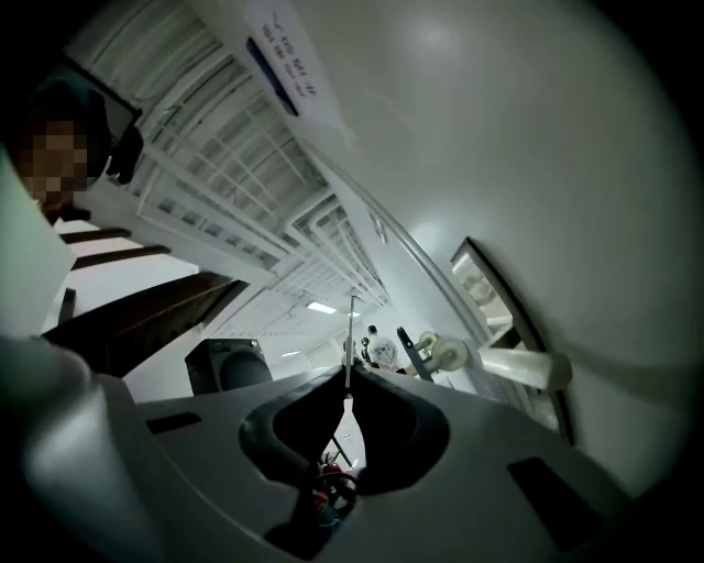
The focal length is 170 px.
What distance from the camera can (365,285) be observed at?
10.810 feet

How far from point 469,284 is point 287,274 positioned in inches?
77.80

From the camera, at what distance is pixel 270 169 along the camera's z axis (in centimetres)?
110.7

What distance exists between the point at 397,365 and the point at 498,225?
2.720 metres

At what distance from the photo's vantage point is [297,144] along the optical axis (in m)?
1.051

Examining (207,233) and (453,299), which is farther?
(207,233)

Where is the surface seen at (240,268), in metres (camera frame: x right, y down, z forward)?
(-1.125, -0.157, 1.498)

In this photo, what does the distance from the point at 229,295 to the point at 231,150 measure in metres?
1.634

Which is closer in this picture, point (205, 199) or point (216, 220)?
point (205, 199)

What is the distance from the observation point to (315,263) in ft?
8.315

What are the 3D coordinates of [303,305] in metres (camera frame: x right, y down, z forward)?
(-0.937, 0.402, 3.125)

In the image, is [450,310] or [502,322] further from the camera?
[450,310]

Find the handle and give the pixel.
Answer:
(523,368)

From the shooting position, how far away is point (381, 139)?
0.180 metres

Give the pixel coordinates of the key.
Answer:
(350,326)

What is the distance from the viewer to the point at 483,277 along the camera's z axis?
0.539ft

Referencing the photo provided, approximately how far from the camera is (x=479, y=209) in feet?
0.416

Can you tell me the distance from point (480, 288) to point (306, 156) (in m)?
1.541

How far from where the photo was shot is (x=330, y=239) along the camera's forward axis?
6.177 ft
